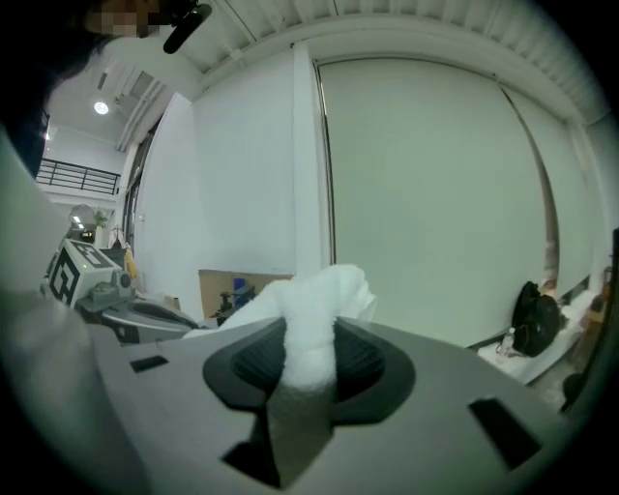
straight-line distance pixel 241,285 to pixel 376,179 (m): 0.755
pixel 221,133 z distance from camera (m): 0.711
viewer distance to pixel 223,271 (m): 0.635
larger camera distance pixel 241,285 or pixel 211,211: pixel 211,211
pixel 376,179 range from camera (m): 0.598
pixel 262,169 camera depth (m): 0.602
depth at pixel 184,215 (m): 0.785
